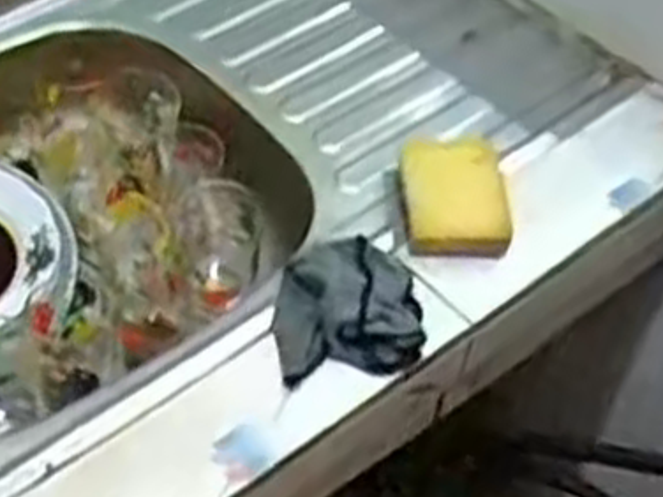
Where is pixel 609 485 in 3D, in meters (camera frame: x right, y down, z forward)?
(0.267, 0.229, 1.290)

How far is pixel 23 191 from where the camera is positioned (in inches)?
39.18

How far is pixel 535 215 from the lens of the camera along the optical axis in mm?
1033

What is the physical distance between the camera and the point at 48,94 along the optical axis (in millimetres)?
1057

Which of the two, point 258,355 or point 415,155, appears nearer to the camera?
point 258,355

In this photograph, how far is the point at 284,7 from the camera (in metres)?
1.124

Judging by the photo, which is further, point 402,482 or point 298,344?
point 402,482

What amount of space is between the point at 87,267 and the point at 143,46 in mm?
203

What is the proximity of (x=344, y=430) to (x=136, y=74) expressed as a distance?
376mm

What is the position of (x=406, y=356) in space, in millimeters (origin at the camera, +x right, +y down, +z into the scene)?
(49, 72, 872)

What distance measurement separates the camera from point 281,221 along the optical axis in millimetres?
989

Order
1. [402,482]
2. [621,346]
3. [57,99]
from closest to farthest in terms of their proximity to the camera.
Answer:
[57,99] < [621,346] < [402,482]

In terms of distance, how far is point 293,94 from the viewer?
1024mm

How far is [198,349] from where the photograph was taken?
0.873 m

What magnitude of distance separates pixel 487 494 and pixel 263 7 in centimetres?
58.5

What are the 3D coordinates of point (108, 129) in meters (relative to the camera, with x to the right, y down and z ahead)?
(-0.183, -0.098, 1.053)

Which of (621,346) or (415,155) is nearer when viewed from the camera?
(415,155)

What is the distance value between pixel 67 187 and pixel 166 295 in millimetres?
130

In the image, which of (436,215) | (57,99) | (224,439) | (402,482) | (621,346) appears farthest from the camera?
(402,482)

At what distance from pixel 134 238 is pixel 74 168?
89 millimetres

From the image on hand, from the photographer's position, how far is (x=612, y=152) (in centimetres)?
103.3

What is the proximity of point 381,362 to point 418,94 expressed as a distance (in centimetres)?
27.1

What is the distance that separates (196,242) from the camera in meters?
1.012
